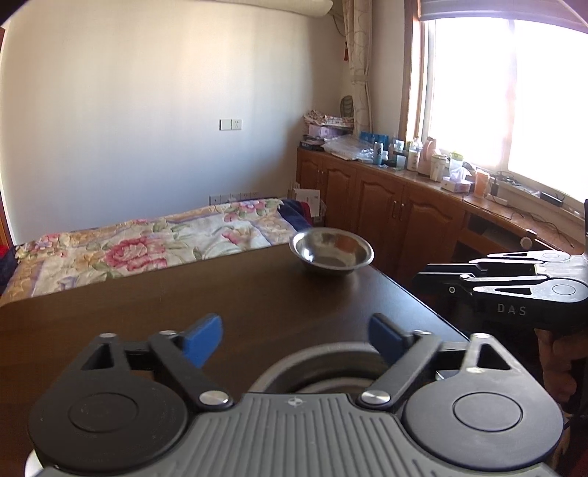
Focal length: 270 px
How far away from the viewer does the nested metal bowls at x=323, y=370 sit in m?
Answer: 0.22 meters
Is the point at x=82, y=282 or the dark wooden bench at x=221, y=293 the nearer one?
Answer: the dark wooden bench at x=221, y=293
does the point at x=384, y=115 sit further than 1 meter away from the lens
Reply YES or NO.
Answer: YES
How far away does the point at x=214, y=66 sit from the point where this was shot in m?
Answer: 1.58 meters
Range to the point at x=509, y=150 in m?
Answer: 1.15 meters
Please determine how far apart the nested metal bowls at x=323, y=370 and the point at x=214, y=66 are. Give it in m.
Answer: 2.11 meters
